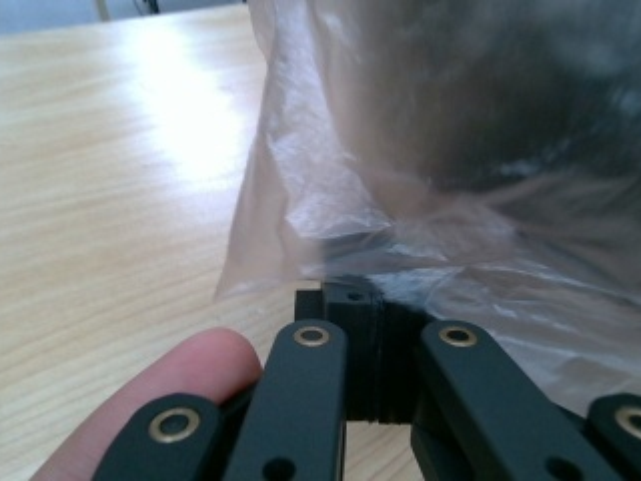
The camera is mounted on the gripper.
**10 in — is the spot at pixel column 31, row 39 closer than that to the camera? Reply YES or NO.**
NO

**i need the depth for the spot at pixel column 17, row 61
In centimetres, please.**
35.5 cm.

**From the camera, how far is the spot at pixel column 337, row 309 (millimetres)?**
That's 84 mm.

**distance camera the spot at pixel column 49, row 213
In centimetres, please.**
Close to 23.5 cm.

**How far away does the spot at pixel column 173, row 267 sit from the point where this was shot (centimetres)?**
It's 21.6 cm away.

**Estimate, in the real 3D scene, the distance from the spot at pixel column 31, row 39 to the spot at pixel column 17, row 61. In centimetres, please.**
~4.4 cm

